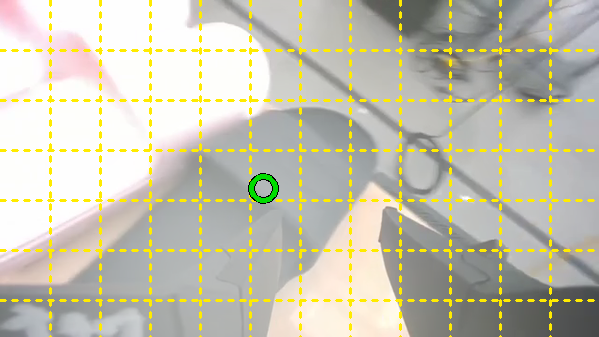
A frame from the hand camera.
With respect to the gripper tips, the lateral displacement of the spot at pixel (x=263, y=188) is 3.2 cm to the left.
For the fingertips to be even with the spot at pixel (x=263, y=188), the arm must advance 6.5 cm.
